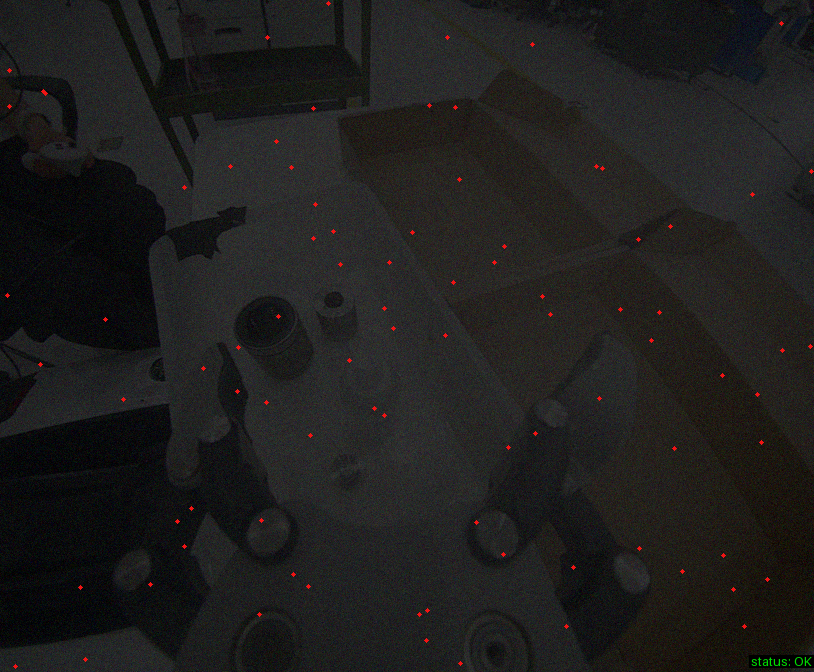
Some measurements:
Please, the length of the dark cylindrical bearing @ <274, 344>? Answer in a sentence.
My estimate is 3.1 inches.

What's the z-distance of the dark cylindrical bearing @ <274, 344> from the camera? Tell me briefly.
About 9.2 inches.

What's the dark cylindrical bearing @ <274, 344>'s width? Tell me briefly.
The dark cylindrical bearing @ <274, 344>: about 1.8 inches.

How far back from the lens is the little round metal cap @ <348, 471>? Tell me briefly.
Close to 8.2 inches.

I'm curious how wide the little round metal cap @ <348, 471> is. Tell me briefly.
Approximately 1.0 inches.

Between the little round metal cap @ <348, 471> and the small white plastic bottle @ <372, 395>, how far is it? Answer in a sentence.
I'd say 3.0 inches.

